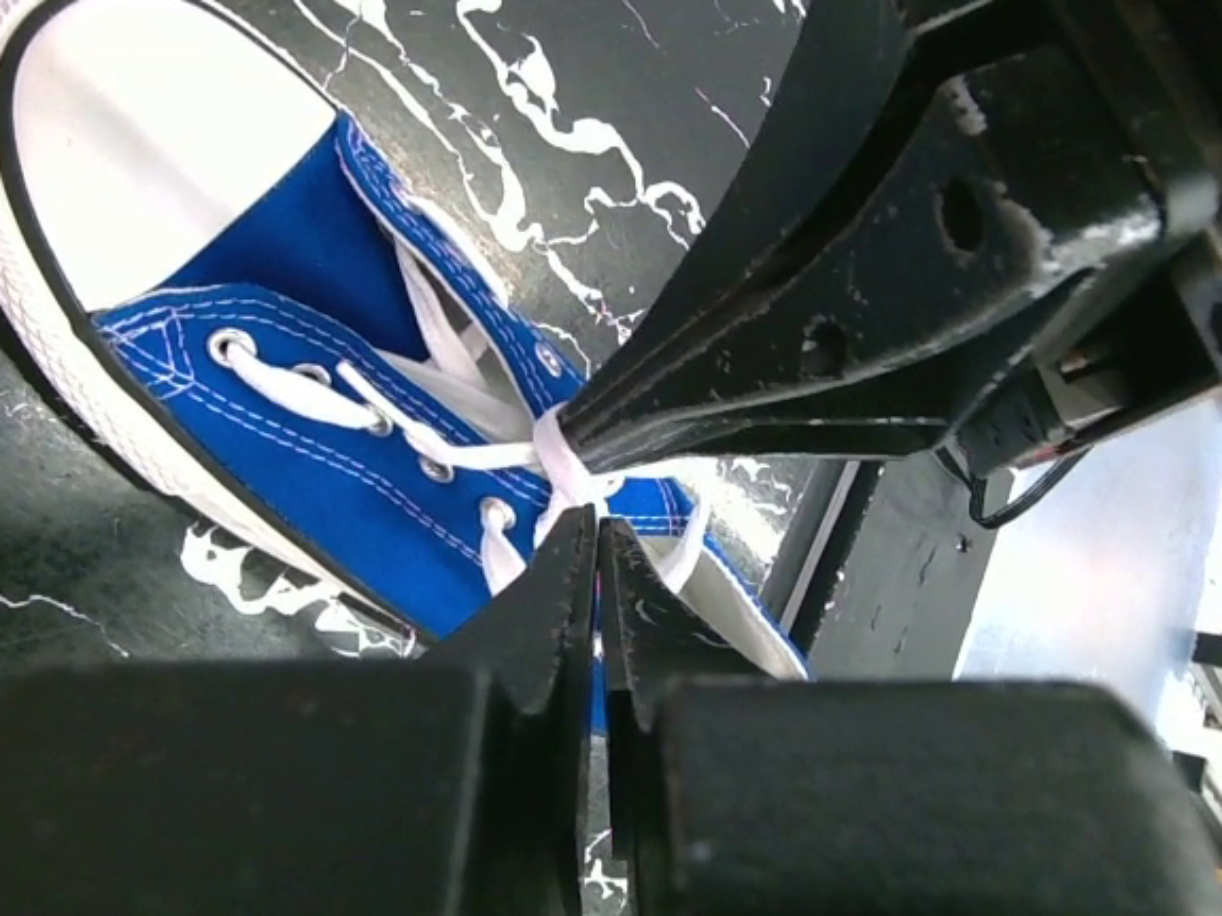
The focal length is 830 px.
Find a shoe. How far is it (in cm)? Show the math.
Pixel: (277, 328)
Edge pixels: (210, 517), (477, 255)
Span in the image = sqrt((477 - 210)**2 + (517 - 255)**2) = 374 px
Physical span ~ 8.5 cm
Distance = focal length * physical span / span in the image = 830 * 8.5 / 374 = 18.9 cm
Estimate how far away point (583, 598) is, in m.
0.100
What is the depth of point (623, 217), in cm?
29.3
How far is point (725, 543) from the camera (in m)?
0.330
